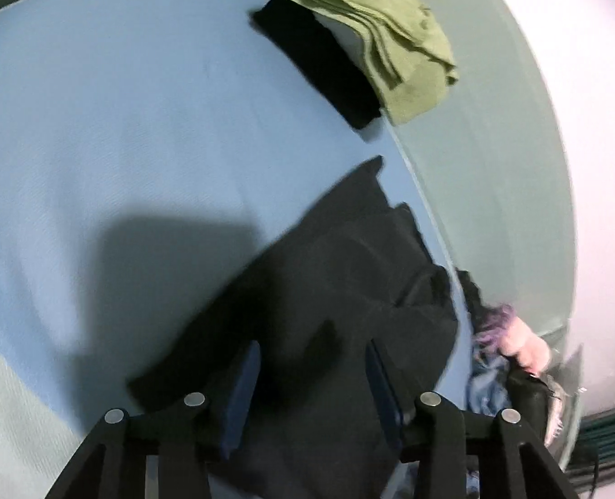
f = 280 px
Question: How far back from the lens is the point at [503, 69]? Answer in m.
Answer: approx. 0.308 metres

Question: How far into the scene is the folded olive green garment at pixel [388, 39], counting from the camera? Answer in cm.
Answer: approx. 16.8 centimetres

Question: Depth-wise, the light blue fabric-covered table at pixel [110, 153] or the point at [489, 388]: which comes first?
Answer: the light blue fabric-covered table at pixel [110, 153]

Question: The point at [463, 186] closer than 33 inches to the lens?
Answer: yes

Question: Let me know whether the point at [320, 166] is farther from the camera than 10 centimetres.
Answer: yes

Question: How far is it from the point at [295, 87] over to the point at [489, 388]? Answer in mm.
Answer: approx. 747 millimetres

